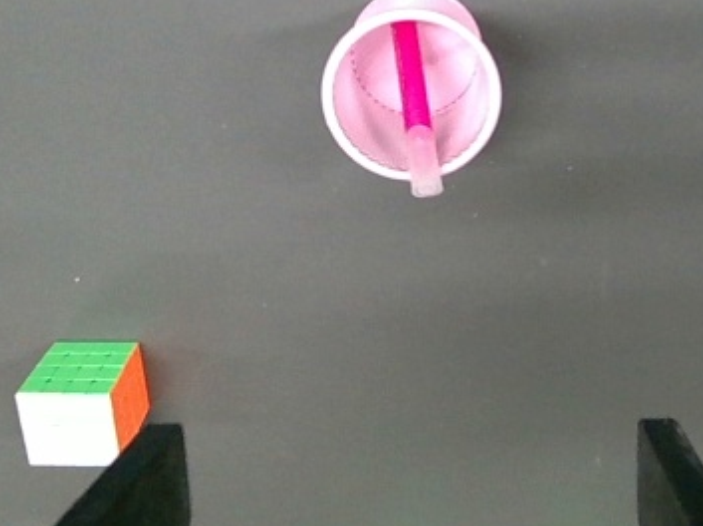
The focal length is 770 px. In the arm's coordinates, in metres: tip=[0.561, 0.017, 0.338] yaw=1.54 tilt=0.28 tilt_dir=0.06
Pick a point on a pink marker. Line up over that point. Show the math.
Pink marker: at (421, 140)
Spot straight below the gripper: (431, 132)
Offset right in the image ≈ -0.005 m
Offset up in the image ≈ -0.002 m
Image right, in the arm's axes = (cos(yaw), sin(yaw)) = (cos(1.54), sin(1.54)) = (0.031, 1.000)
Image up, in the arm's axes = (-sin(yaw), cos(yaw)) = (-1.000, 0.031)
Move = offset right × image right + offset up × image up = -0.005 × (0.031, 1.000) + (-0.002) × (-1.000, 0.031) = (0.002, -0.005) m
Target = tip + move = (0.561, 0.017) + (0.002, -0.005) = (0.563, 0.012) m
Distance to move = √(0.002² + (-0.005)²) = 0.005 m
Lined up to begin with (within 0.02 m)? 0.005 < 0.02, so yes
